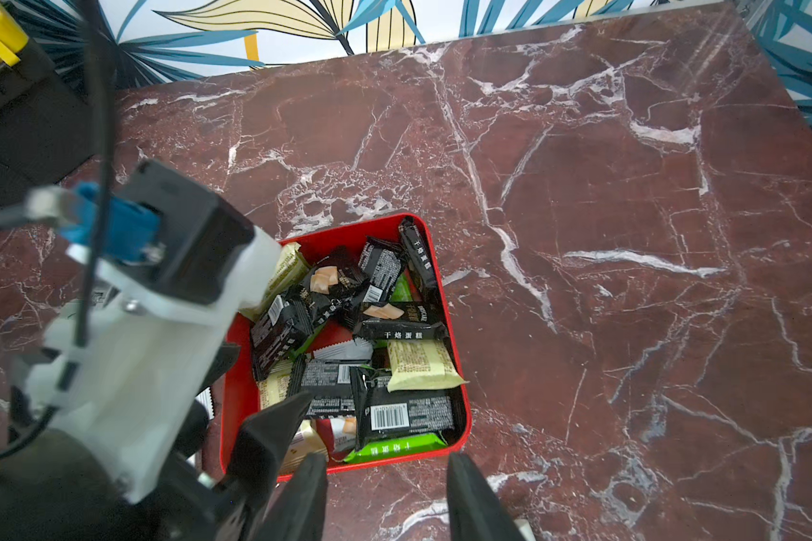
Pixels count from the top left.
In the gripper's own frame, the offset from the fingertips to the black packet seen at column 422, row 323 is 28 mm right, 49 mm down and 148 mm forward.
